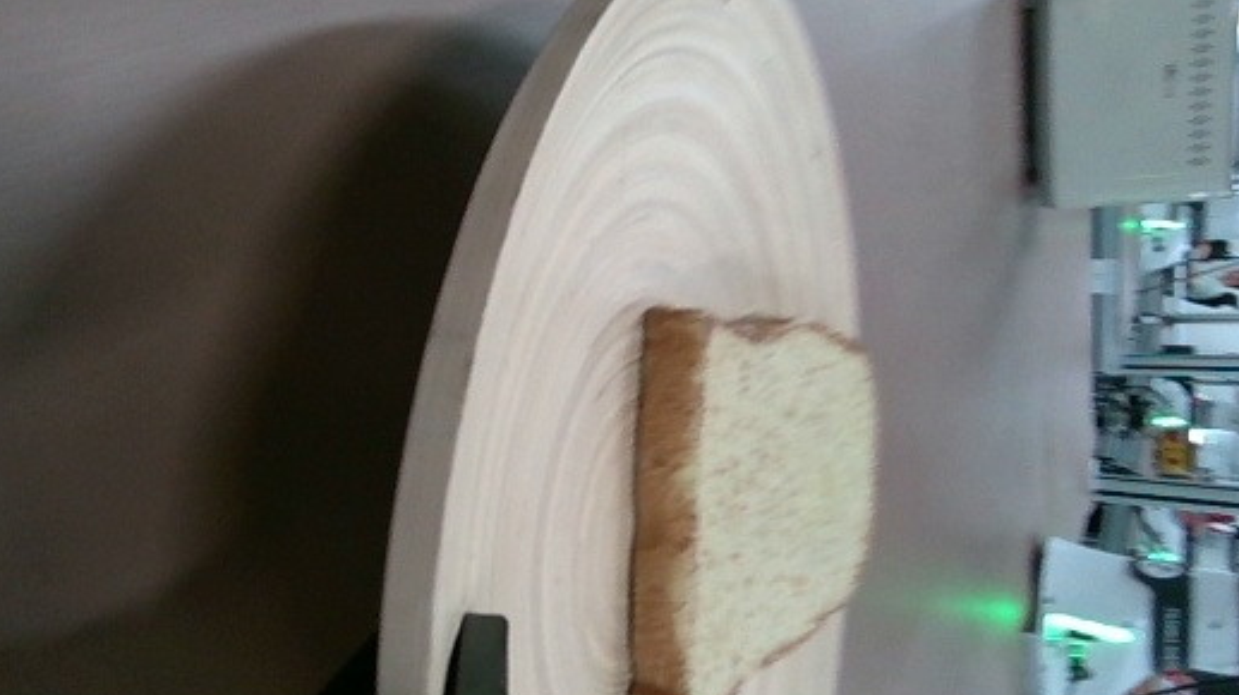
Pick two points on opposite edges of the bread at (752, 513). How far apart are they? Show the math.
Physical size: about 10.4 cm
Edge pixels: (747, 679), (760, 317)
Apparent size = sqrt((760 - 747)^2 + (679 - 317)^2) = 362 px
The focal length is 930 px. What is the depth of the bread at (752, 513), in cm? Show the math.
Depth = focal length * physical size / apparent size = 930 * 10.4 / 362 = 26.7 cm
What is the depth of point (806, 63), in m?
0.272
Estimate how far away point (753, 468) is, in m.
0.260
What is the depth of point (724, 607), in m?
0.252
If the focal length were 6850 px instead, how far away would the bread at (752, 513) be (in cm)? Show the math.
Depth = focal length * physical size / apparent size = 6850 * 10.4 / 362 = 196.8 cm
